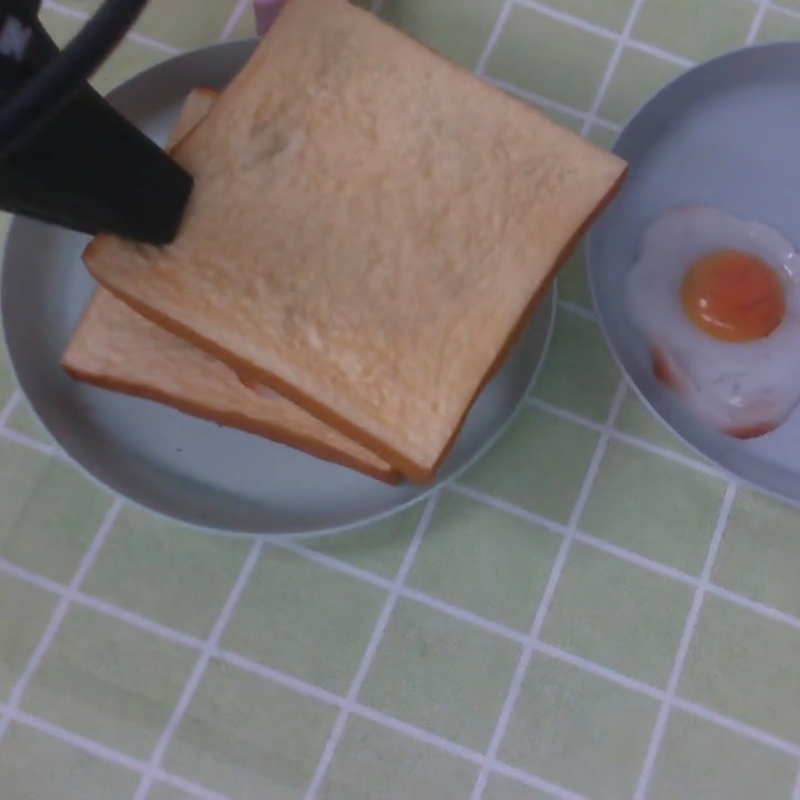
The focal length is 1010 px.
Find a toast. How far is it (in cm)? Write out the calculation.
Position in the image: (400, 196)
Opposite edges: (202, 122), (523, 327)
Apparent size = √((523 - 202)² + (327 - 122)²) = 381 px
Real size ≈ 11.5 cm
Depth = focal length × real size / apparent size = 1010 × 11.5 / 381 = 30.5 cm
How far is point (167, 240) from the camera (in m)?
0.296
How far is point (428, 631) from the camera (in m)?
0.330
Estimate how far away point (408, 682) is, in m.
0.324
